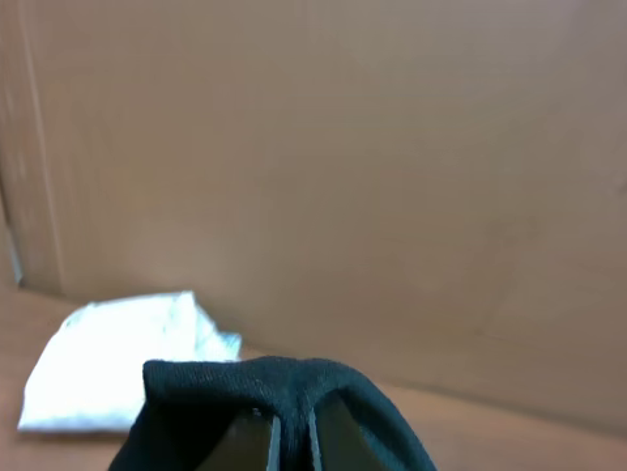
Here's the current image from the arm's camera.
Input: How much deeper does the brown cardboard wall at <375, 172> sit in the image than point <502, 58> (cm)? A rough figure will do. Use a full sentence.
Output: In this image, the brown cardboard wall at <375, 172> is behind point <502, 58> by roughly 10 centimetres.
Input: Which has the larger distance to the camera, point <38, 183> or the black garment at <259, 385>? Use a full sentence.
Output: Between the black garment at <259, 385> and point <38, 183>, the one that lies farther from the camera is point <38, 183>.
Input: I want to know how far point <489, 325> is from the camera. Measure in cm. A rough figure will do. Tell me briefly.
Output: In camera coordinates, point <489, 325> has a depth of 78 centimetres.
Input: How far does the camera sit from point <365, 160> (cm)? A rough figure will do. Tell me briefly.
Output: The z-distance from the camera to point <365, 160> is 61 centimetres.
